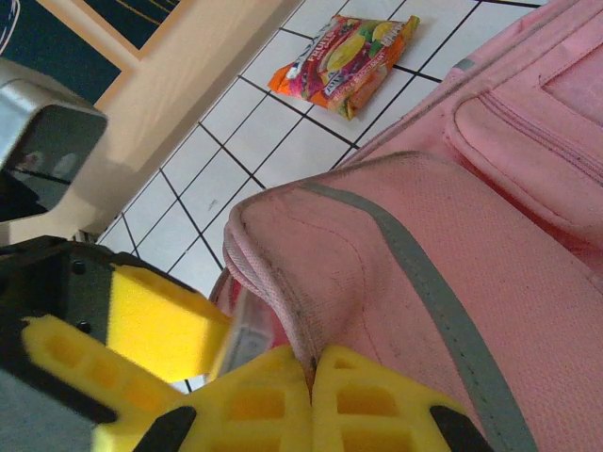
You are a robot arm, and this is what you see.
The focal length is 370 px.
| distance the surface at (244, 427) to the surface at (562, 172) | 24 centimetres. |
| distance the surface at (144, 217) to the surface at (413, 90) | 43 centimetres. |
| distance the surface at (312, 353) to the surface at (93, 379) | 6 centimetres. |
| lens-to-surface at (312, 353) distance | 8 centimetres. |
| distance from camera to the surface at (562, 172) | 22 centimetres. |
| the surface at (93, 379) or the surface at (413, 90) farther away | The surface at (413, 90). |
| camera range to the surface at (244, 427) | 6 centimetres. |
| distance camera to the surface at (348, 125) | 41 centimetres. |
